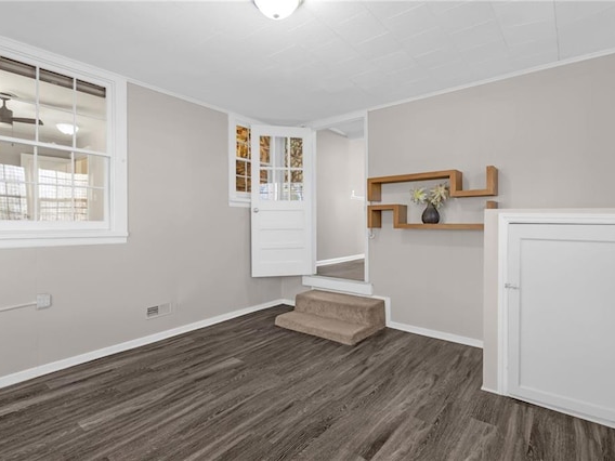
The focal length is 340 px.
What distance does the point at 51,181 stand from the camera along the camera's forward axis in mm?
2638

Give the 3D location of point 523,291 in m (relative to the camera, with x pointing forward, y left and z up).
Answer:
(2.23, -1.38, -0.39)

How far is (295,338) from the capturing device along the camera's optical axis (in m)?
3.37

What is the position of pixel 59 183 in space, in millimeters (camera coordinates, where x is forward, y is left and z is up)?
(2686, 2005, 378)

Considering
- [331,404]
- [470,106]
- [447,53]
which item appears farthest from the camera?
[470,106]

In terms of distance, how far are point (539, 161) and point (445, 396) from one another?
206 centimetres

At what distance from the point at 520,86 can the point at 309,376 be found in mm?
2989

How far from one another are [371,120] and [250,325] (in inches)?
104

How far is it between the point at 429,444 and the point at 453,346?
1.55 meters

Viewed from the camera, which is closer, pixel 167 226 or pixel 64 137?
pixel 64 137

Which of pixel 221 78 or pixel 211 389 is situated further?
pixel 221 78

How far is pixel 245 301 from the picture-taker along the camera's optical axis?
4187 millimetres

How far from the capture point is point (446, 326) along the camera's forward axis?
3372mm

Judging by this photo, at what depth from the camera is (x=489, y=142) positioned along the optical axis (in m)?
3.14

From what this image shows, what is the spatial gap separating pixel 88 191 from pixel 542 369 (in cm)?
363

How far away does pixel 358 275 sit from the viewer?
4.58 meters

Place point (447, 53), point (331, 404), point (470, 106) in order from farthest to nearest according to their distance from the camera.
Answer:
1. point (470, 106)
2. point (447, 53)
3. point (331, 404)

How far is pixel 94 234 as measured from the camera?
2800 millimetres

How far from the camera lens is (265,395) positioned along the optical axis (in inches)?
89.7

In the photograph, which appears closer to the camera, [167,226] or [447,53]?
[447,53]

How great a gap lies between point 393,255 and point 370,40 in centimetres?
211

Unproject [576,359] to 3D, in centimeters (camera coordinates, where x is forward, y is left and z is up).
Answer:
(206, -158, -76)

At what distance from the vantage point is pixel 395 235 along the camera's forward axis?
370 centimetres
